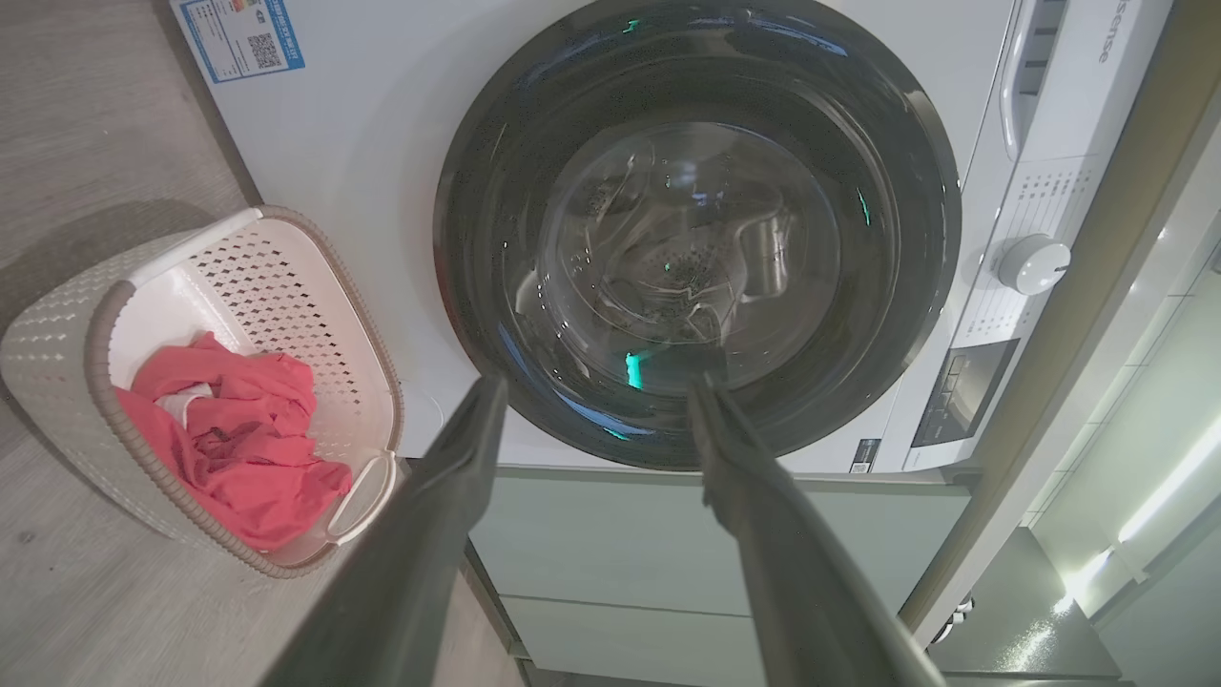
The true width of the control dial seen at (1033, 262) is 5.6 centimeters.
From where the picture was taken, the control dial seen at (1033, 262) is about 41.6 centimeters away.
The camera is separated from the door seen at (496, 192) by 42.2 centimeters.
